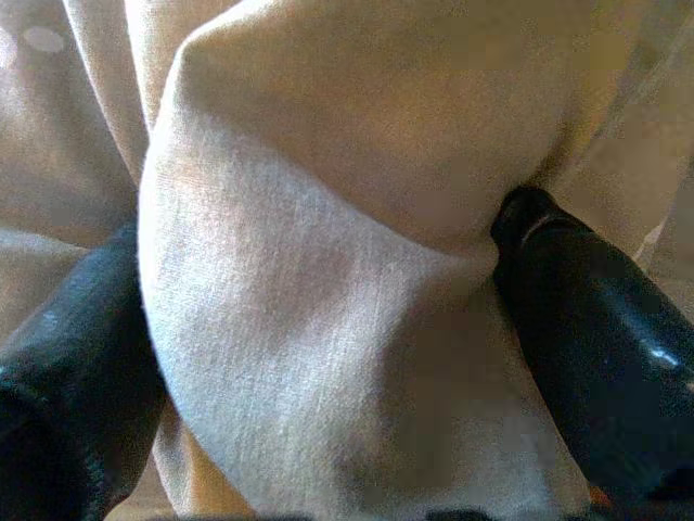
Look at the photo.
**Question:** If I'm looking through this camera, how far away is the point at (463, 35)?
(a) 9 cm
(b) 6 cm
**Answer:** b

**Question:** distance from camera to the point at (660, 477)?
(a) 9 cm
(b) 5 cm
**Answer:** b

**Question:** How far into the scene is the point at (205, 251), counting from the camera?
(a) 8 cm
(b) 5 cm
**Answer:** b

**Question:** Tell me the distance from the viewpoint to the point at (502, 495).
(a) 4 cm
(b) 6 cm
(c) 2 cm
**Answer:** b

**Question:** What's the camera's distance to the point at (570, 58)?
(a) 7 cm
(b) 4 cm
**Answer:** a

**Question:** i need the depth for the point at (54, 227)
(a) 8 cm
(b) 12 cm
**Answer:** a

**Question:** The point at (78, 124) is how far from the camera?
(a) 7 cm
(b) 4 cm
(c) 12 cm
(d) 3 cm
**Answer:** a

